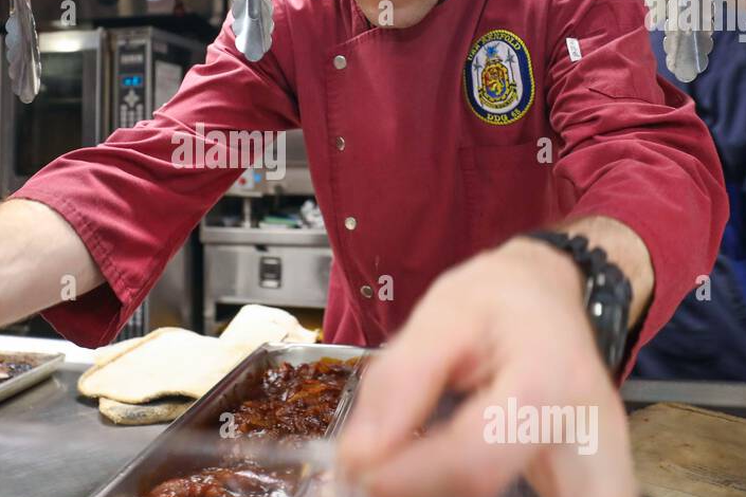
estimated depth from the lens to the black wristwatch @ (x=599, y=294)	0.510 m
